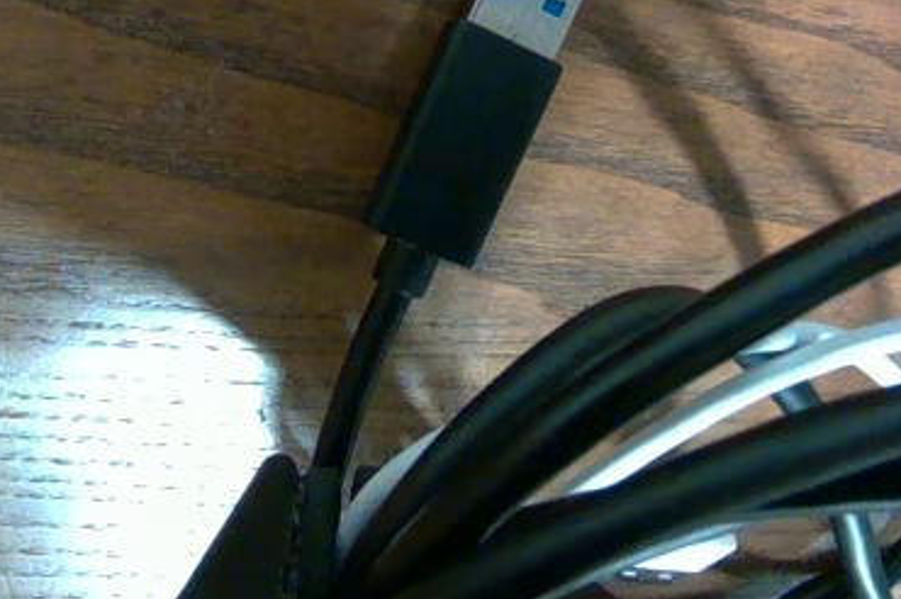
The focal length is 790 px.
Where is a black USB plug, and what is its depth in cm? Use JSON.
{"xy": [468, 132], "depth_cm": 10.0}
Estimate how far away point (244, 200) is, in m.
0.102
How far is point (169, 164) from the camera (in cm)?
9.8
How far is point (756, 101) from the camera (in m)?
0.112
